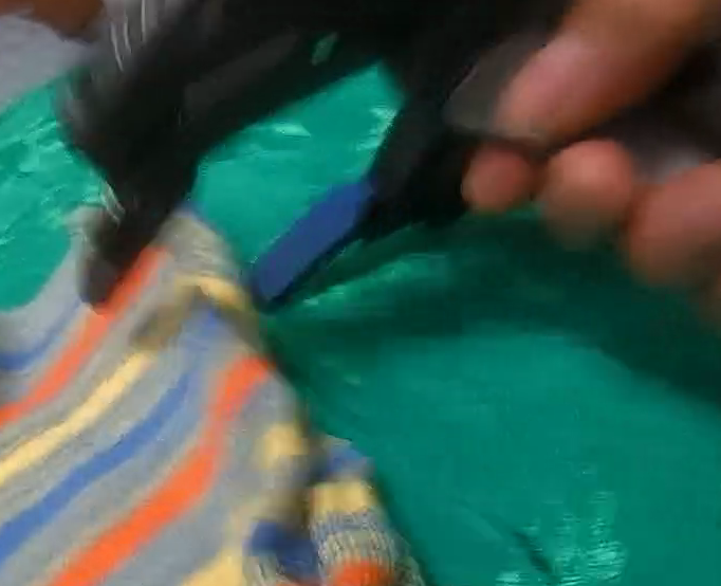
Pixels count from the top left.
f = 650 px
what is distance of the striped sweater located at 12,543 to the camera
12.8 cm

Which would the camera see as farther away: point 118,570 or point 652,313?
point 652,313

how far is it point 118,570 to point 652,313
12.8 cm

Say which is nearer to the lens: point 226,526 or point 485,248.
point 226,526

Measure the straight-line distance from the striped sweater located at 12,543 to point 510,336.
12.6 cm

